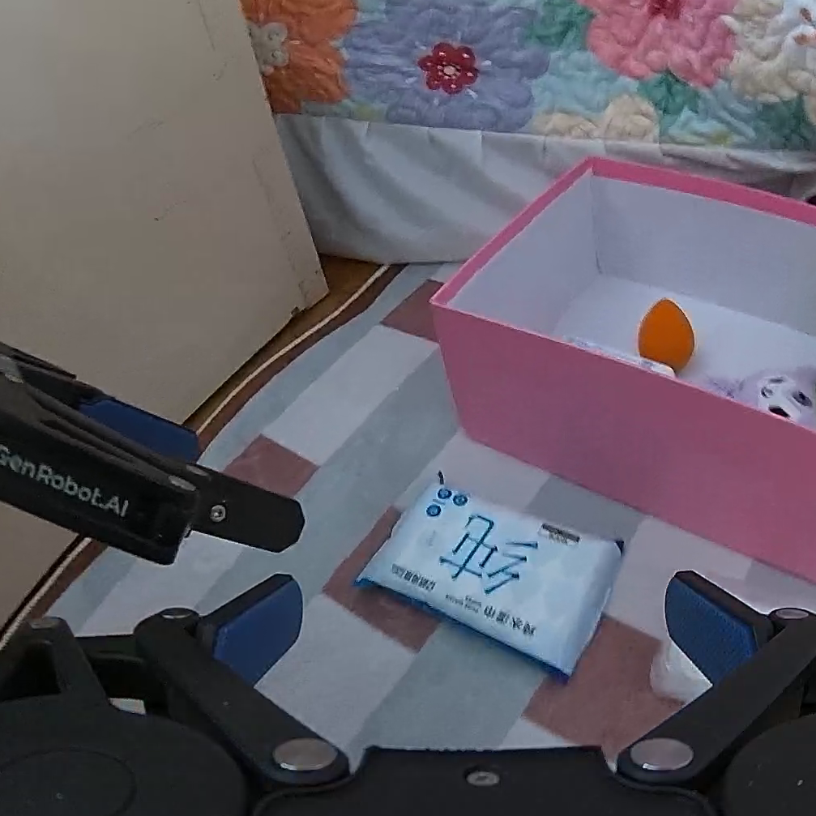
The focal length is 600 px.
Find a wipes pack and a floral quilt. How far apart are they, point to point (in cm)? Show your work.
Wipes pack: pixel (493, 583), depth ≈ 30.0 cm
Floral quilt: pixel (647, 4), depth ≈ 35.6 cm
Offset in the image plane ≈ 42.2 cm
Depth offset = 35.6 - 30.0 = 5.6 cm
Straight-line distance = sqrt(offset in the image plane^2 + depth offset^2) = sqrt(42.2^2 + 5.6^2) = 42.6 cm
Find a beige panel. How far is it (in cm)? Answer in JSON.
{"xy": [80, 207], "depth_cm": 30.0}
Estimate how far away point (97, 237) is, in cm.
32.1
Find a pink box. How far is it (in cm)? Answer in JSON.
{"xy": [688, 450], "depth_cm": 27.5}
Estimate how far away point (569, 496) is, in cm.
35.2
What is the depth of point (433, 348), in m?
0.455
